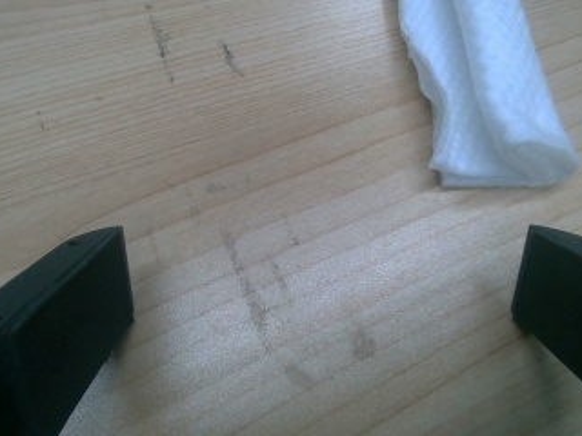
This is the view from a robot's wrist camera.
Camera distance of pixel (508,233)?
Options: 59 millimetres | 380 millimetres | 205 millimetres | 110 millimetres
Answer: 110 millimetres
Camera distance of the tissue located at (484,100)?
Options: 113 millimetres | 67 millimetres | 40 millimetres
Answer: 113 millimetres
Camera distance of pixel (308,253)?
Options: 198 millimetres | 107 millimetres
Answer: 107 millimetres
